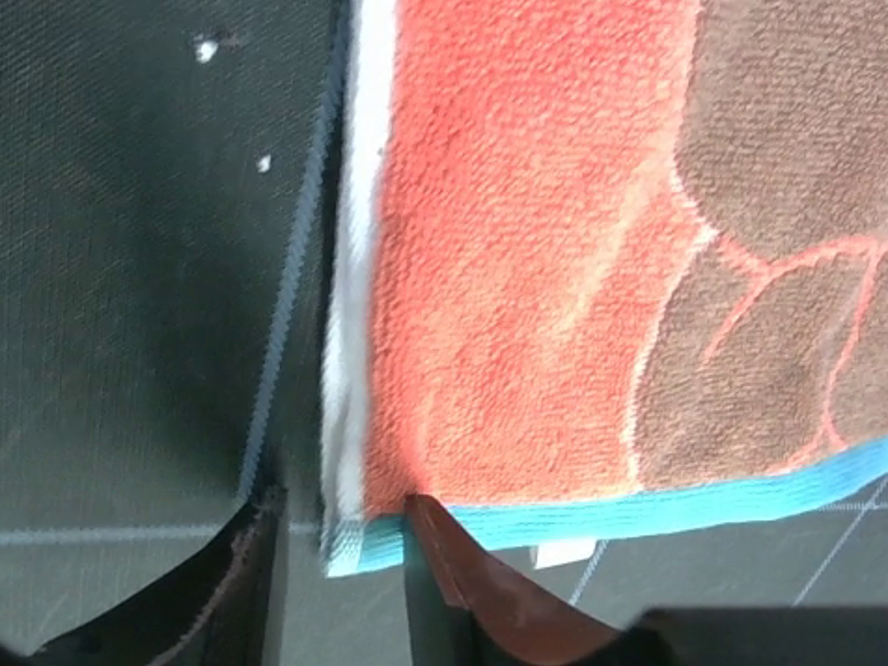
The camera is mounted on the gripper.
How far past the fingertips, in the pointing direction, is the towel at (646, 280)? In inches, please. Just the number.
1.2
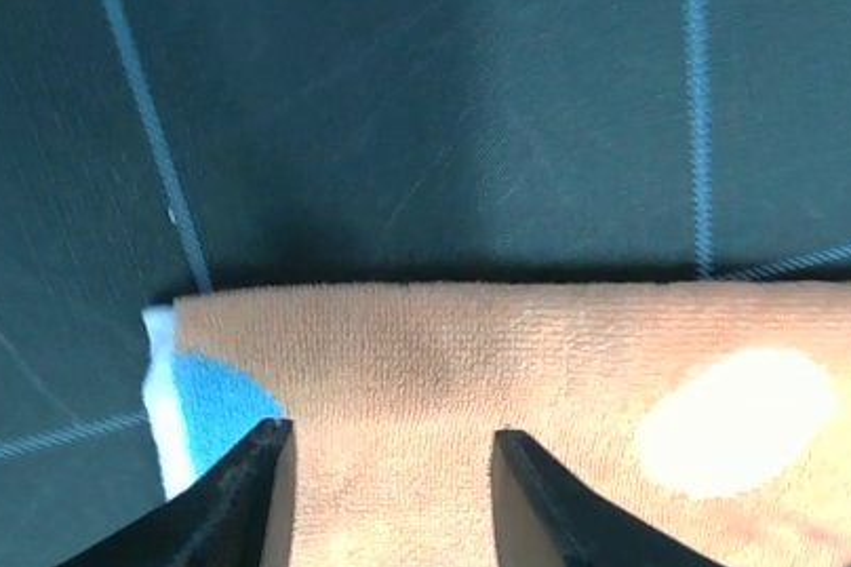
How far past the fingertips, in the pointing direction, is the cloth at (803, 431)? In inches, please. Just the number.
1.0
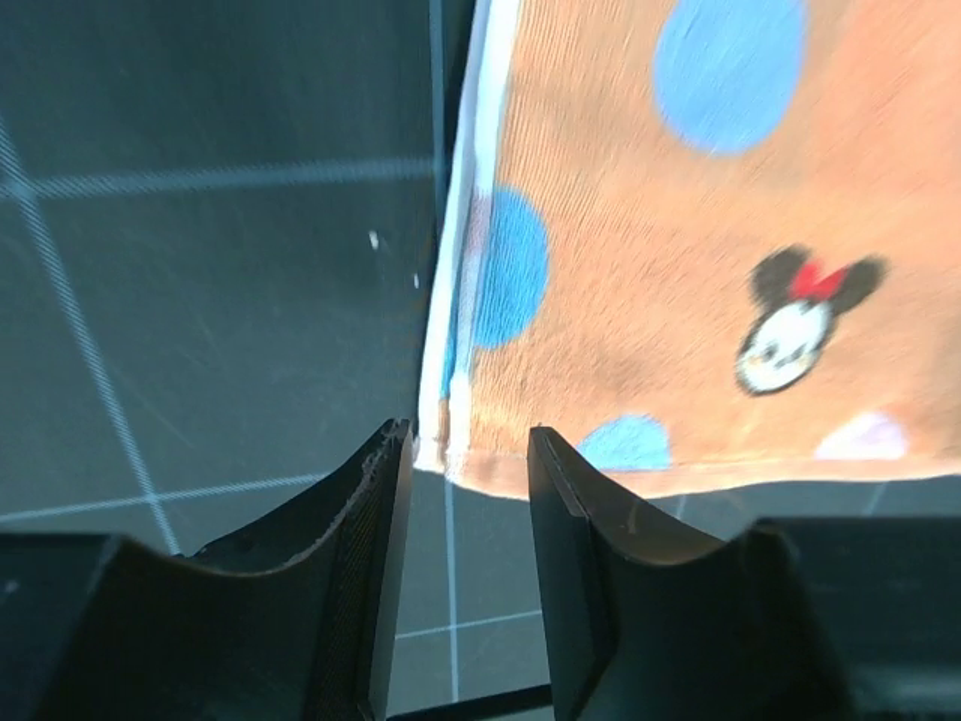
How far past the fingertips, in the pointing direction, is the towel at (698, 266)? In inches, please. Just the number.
2.3
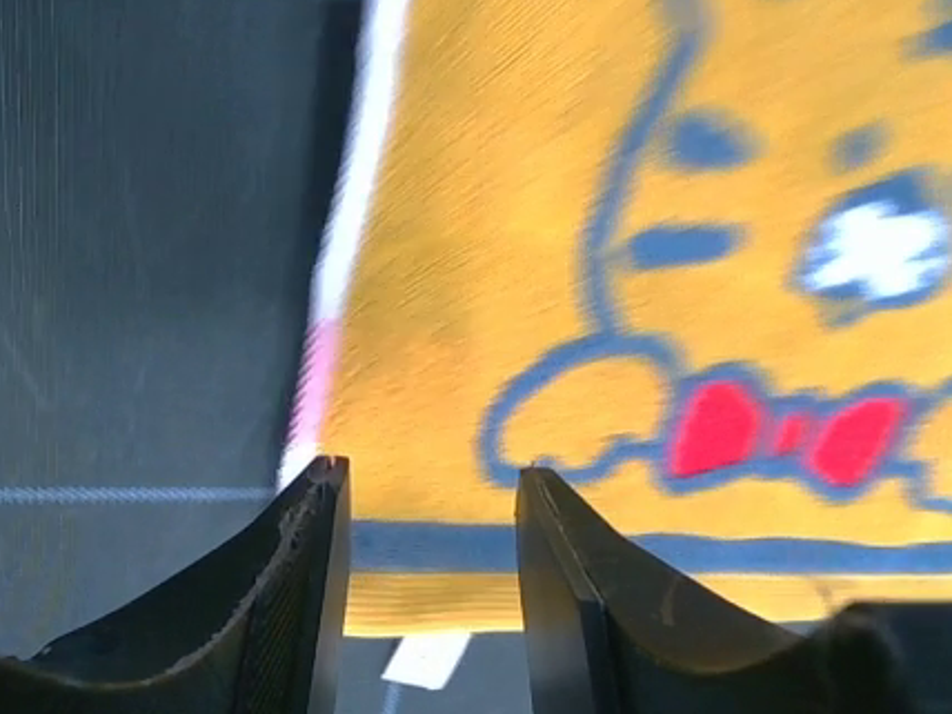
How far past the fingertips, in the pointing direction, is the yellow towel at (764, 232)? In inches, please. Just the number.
2.4
